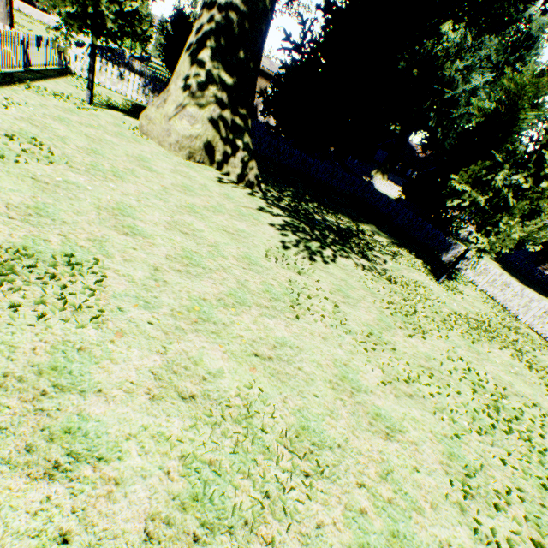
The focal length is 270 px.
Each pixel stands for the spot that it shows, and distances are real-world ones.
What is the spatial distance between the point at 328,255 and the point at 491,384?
5.53 m

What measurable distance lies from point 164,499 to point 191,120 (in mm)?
11235

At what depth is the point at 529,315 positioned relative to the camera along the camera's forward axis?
12602 millimetres

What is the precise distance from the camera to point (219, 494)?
2.61 m

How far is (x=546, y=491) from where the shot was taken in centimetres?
454

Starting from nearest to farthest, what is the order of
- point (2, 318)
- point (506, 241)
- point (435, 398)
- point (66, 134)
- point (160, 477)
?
point (160, 477) < point (2, 318) < point (435, 398) < point (66, 134) < point (506, 241)

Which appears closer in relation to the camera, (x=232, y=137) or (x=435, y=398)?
(x=435, y=398)

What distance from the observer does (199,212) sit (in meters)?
7.51

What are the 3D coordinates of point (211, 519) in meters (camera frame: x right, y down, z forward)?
(-0.56, 2.18, 2.44)

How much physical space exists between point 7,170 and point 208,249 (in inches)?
160

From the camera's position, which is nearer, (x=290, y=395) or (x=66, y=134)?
(x=290, y=395)

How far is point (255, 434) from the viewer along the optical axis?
10.6 ft

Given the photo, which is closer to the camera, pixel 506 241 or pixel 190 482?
pixel 190 482

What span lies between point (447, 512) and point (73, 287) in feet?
18.8

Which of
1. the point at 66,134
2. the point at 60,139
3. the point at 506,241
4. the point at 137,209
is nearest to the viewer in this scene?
the point at 137,209

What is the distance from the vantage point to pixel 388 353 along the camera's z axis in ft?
19.3

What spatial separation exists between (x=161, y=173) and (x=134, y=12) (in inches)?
249

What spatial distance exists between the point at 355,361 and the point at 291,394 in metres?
1.79

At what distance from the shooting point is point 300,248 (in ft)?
28.4

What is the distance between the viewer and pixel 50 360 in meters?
2.92

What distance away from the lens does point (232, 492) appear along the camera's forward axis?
105 inches

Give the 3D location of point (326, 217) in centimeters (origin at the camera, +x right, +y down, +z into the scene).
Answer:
(268, -285, 1394)

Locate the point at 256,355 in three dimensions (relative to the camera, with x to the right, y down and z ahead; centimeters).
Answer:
(-27, 126, 421)
